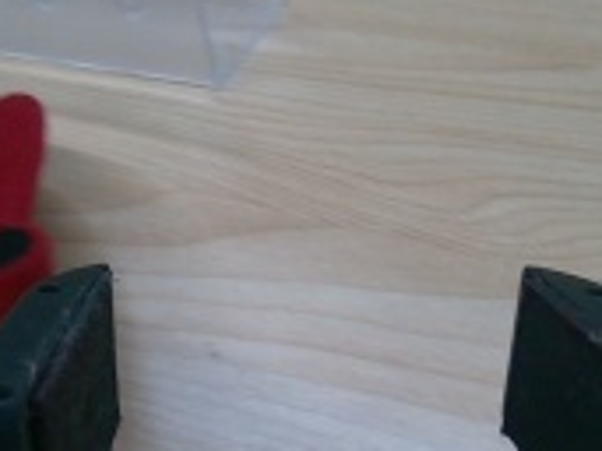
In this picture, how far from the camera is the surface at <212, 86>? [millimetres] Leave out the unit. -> 284
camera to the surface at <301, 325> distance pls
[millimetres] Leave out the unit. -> 206
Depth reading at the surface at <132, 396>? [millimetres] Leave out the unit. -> 196
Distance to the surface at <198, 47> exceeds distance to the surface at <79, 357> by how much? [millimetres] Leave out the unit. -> 188
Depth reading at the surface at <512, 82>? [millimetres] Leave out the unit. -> 268
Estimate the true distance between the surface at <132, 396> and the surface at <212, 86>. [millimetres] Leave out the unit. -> 130
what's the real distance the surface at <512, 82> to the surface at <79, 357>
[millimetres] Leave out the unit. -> 216
